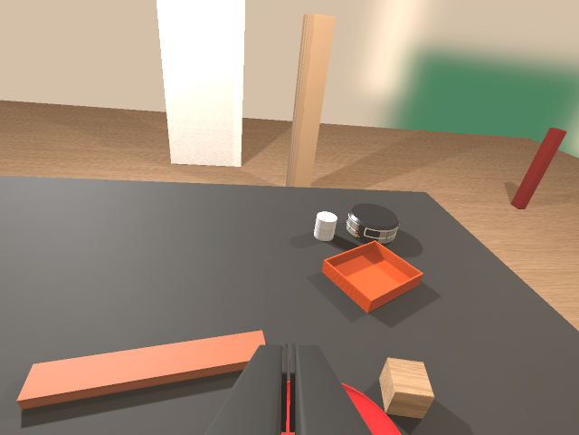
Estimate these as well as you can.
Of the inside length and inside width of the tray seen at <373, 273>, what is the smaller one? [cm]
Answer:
8.3
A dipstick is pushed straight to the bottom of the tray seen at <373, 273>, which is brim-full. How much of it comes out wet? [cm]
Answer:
1.8
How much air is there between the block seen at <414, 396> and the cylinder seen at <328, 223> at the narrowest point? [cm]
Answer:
23.5
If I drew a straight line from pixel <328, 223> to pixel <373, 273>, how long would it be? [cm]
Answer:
10.1
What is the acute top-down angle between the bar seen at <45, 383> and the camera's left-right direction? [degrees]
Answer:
15
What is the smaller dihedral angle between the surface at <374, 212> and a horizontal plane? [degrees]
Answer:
0
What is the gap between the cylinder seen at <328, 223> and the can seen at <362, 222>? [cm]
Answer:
2.8
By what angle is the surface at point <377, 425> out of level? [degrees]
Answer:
23
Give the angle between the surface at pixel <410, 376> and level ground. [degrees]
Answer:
0
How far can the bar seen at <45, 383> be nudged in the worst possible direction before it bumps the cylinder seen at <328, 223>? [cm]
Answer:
21.1
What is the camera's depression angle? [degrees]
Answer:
30
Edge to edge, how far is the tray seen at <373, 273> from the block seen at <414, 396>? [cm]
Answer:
8.5
